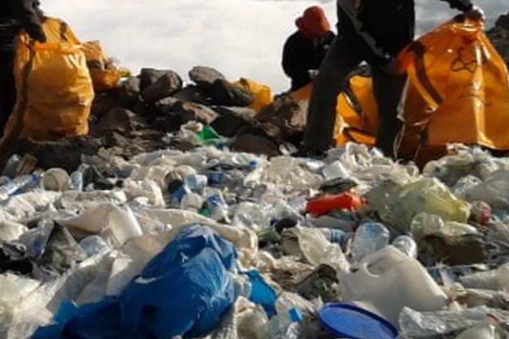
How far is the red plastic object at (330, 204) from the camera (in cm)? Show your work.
Edges: (305, 208), (362, 199)
Physical size ≈ 32.0 cm
Apparent size = √((362 − 305)² + (208 − 199)²) = 58 px
Focal length ≈ 1090 px
Depth = focal length × physical size ÷ apparent size = 1090 × 32.0 ÷ 58 = 601.4 cm
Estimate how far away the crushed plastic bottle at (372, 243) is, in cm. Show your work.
Edges: (350, 252), (388, 229)
Physical size ≈ 21.7 cm
Apparent size = √((388 − 350)² + (252 − 229)²) = 44 px
Depth = focal length × physical size ÷ apparent size = 1090 × 21.7 ÷ 44 = 537.6 cm
